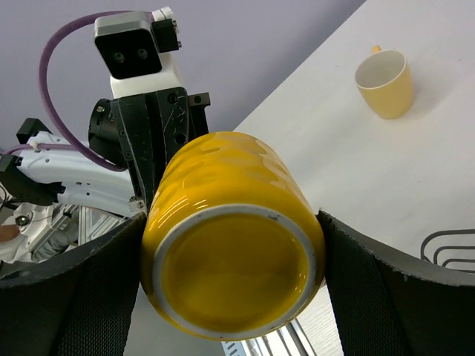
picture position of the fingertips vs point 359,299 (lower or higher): higher
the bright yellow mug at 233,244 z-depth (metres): 0.121
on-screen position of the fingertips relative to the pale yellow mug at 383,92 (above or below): below
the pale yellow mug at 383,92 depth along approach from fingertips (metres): 0.321
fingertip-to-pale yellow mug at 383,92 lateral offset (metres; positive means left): -0.239
